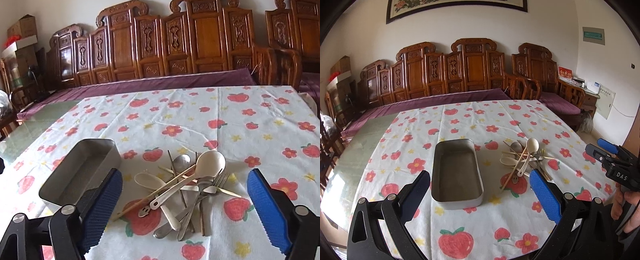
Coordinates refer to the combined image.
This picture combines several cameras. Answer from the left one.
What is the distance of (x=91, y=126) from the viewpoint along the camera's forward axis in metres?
0.659

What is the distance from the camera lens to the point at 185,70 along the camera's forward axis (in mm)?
1378

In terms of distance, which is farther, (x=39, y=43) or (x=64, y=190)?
(x=39, y=43)

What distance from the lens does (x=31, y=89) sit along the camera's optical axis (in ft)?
5.418

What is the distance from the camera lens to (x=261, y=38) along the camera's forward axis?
116.5 centimetres

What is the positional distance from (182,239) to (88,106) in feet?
2.495

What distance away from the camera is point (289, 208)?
0.066 metres

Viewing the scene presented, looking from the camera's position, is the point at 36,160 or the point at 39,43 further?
the point at 39,43

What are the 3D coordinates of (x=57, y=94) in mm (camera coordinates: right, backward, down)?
(-1040, -1688, -338)

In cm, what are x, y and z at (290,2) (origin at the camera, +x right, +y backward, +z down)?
(92.2, -90.3, -93.5)

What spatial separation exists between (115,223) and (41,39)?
2342 millimetres

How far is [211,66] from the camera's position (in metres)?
1.300

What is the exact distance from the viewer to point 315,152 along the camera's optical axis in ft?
1.065

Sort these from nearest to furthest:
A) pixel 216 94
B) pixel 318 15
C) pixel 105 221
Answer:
pixel 105 221 → pixel 216 94 → pixel 318 15

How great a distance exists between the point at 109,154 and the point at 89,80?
150.4cm

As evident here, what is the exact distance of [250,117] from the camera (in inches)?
19.91

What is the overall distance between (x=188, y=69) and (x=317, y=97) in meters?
0.930
